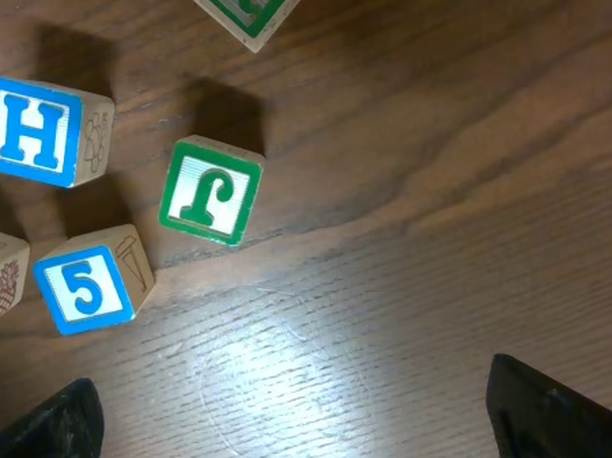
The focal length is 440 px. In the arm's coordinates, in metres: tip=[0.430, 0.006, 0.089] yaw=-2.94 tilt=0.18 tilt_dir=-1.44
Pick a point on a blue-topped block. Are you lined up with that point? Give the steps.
Blue-topped block: pixel (49, 120)
Spot straight below the gripper: (278, 268)
Offset right in the picture ≈ -0.073 m
Offset up in the picture ≈ 0.060 m
Picture right, in the arm's axes = (cos(yaw), sin(yaw)) = (cos(-2.94), sin(-2.94)) = (-0.980, -0.200)
Picture up, in the arm's axes = (-sin(yaw), cos(yaw)) = (0.200, -0.980)
Move = offset right × picture right + offset up × picture up = -0.073 × (-0.980, -0.200) + 0.060 × (0.200, -0.980) = (0.084, -0.044) m
Goal = tip + move = (0.430, 0.006) + (0.084, -0.044) = (0.514, -0.038) m
Length of the move = √(0.084² + (-0.044)²) = 0.095 m
Lined up (within 0.02 m)? 0.095 ≥ 0.02, so no
